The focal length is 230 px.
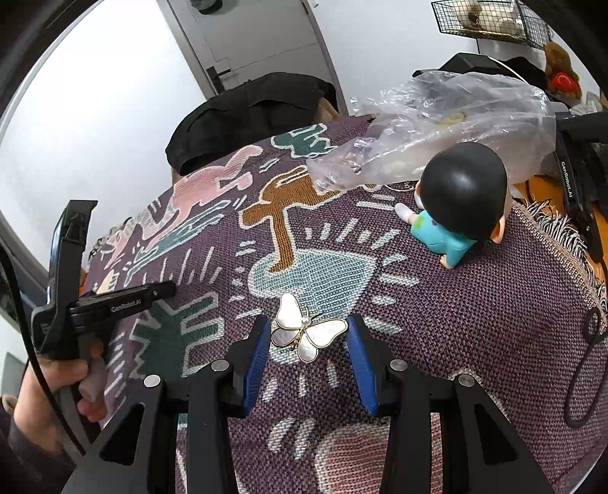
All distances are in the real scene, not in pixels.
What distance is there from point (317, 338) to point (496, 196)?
13.0cm

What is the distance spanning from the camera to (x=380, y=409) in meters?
0.061

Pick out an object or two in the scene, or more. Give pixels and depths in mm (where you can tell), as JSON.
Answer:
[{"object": "black cable", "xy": [575, 375]}, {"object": "cloth", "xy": [475, 323], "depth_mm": 120}, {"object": "crumpled clear plastic bag", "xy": [437, 122]}]

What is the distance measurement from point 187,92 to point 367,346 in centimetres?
176.3

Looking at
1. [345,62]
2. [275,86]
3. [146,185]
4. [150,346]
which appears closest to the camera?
[150,346]

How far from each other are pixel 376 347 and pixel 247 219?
0.242 meters

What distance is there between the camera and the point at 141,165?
132.9 centimetres

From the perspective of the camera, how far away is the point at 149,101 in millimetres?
1044

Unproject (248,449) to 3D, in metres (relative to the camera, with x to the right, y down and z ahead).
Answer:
(-0.039, 0.123, 0.113)

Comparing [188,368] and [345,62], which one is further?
[345,62]

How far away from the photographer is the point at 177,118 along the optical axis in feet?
3.986

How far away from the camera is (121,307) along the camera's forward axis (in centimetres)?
14.2

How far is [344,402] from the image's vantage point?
0.120 meters

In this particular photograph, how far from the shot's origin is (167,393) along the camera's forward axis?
0.201ft

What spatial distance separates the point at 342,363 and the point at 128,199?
2067 millimetres

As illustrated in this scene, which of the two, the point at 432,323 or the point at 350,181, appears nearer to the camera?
the point at 432,323

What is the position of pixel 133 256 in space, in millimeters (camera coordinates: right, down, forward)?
(-342, -10, 369)

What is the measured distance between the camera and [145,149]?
1.263 m
